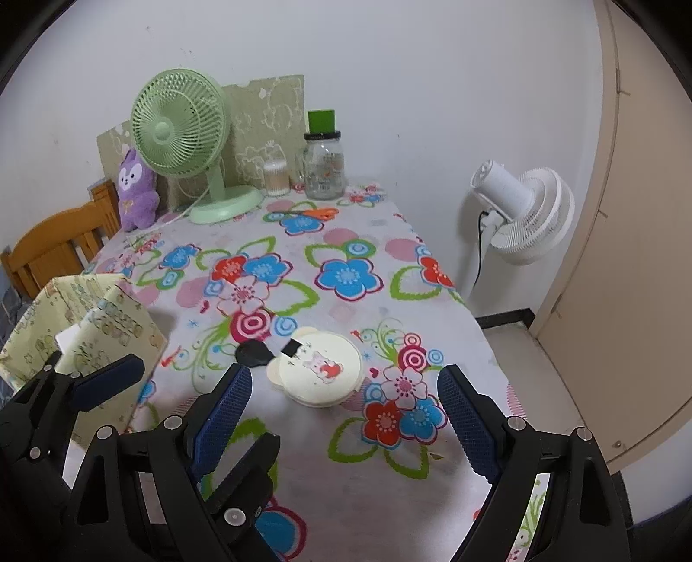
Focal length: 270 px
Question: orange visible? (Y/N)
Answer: N.

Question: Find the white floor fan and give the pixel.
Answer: 519,208

